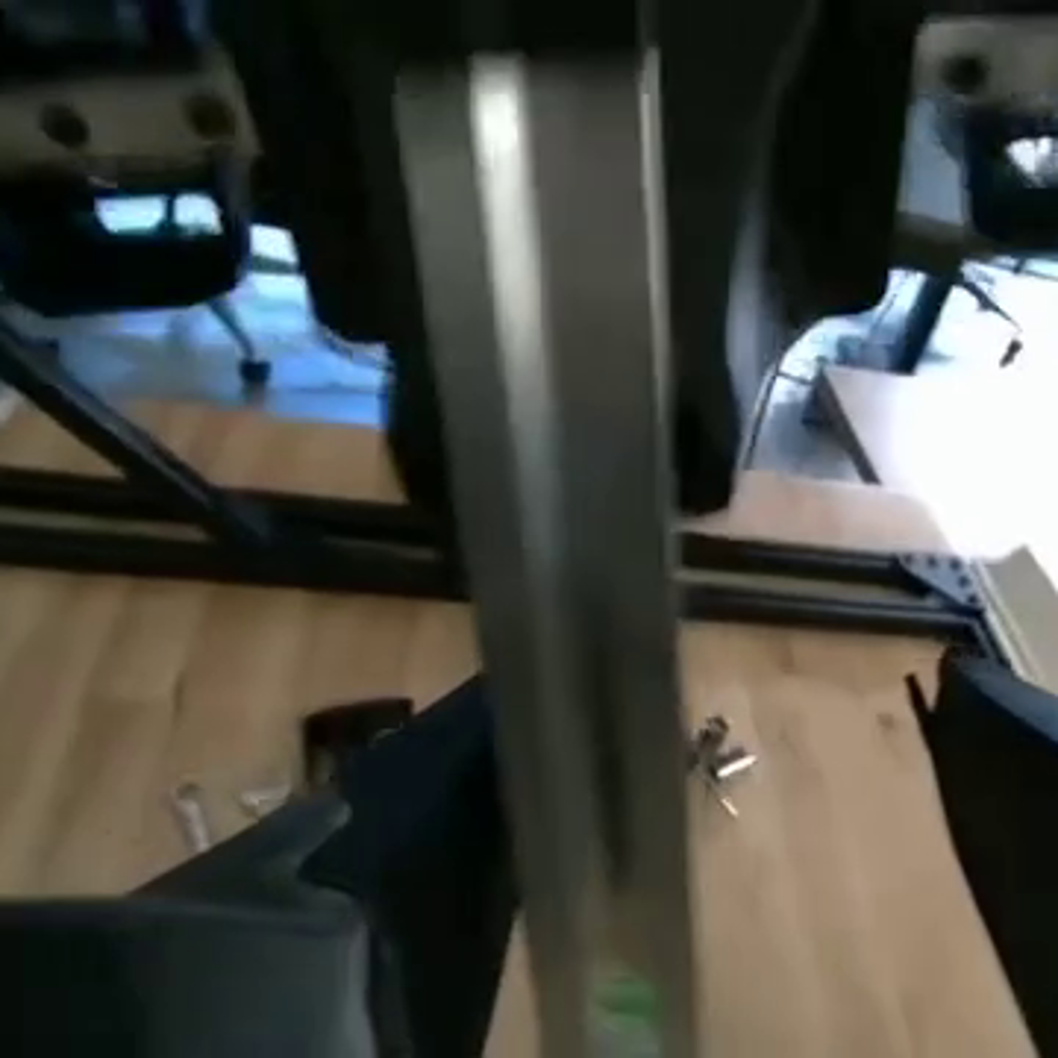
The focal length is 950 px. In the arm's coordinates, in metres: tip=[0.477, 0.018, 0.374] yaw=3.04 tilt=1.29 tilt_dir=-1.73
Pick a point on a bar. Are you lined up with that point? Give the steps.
Bar: pixel (551, 530)
Spot straight below the gripper: below the picture
Gap right in the picture ≈ -0.026 m
Gap up in the picture ≈ -0.024 m (measured parallel to the ground, though from here the point appears above the landing spot)
Picture right, in the arm's axes = (cos(yaw), sin(yaw)) = (cos(3.04), sin(3.04)) = (-0.995, 0.101)
Picture up, in the arm's axes = (-sin(yaw), cos(yaw)) = (-0.101, -0.995)
Move = gap right × picture right + gap up × picture up = -0.026 × (-0.995, 0.101) + (-0.024) × (-0.101, -0.995) = (0.028, 0.021) m
Target = tip + move = (0.477, 0.018) + (0.028, 0.021) = (0.505, 0.039) m
Distance to move = √(0.028² + 0.021²) = 0.035 m
Lined up (within 0.02 m)? 0.035 ≥ 0.02, so no
